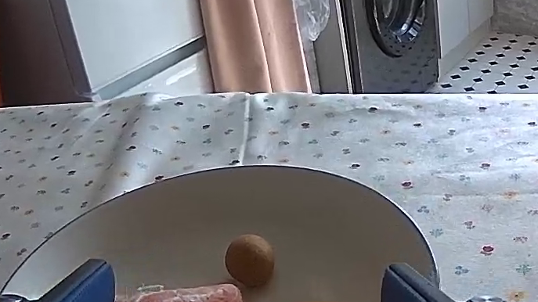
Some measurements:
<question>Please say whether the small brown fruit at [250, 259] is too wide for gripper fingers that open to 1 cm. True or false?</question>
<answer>True.</answer>
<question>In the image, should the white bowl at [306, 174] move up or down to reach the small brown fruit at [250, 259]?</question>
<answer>down</answer>
